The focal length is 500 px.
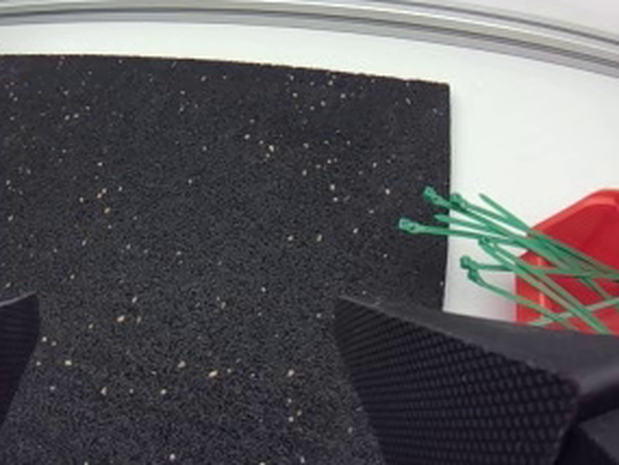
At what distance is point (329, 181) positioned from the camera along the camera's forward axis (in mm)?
446

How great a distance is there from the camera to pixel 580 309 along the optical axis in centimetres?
33.4

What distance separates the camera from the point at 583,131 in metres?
0.486

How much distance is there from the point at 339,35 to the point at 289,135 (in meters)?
0.173

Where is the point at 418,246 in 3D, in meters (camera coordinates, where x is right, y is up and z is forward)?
(0.093, -0.013, 0.414)

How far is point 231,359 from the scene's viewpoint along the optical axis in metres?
0.371

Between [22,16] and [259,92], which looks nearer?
[259,92]

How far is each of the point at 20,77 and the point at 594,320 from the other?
0.672 m

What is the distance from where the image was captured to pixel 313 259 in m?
0.410

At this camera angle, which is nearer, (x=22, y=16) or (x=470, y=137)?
(x=470, y=137)

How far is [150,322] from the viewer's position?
0.383m

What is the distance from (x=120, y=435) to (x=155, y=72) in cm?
38.5

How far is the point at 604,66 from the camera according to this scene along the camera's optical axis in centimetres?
51.9

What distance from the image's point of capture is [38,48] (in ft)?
1.867

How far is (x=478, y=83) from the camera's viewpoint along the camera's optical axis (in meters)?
0.518

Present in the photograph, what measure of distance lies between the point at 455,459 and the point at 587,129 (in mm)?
531

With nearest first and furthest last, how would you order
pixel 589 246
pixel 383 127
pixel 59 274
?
pixel 589 246, pixel 59 274, pixel 383 127

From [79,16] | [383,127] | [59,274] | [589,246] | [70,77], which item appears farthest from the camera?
[79,16]

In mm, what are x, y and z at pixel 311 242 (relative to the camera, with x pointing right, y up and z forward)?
(2, -8, 417)

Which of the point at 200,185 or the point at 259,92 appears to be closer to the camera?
the point at 200,185

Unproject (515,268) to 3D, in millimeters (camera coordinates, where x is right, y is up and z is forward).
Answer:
(149, -28, 333)

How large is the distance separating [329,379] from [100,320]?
192 mm

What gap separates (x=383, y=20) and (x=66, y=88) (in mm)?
387
